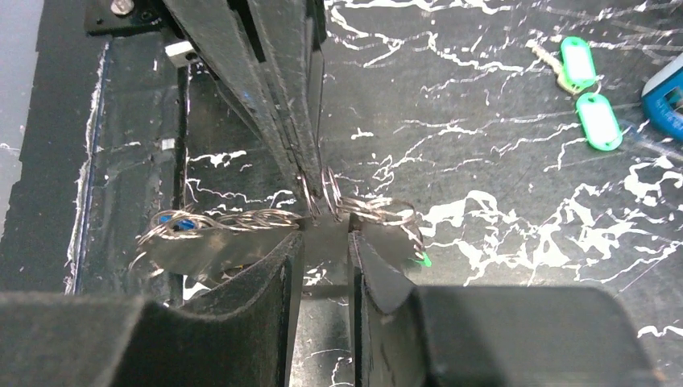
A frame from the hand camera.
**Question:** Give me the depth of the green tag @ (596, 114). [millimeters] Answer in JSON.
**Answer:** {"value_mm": 255}

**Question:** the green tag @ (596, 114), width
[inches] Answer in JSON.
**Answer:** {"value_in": 1.0}

